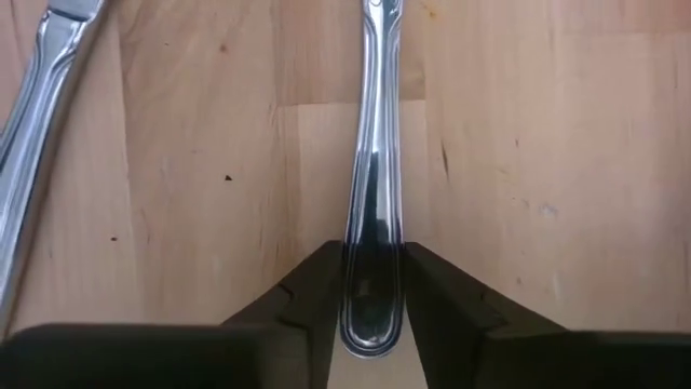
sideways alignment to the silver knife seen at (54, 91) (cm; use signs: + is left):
8
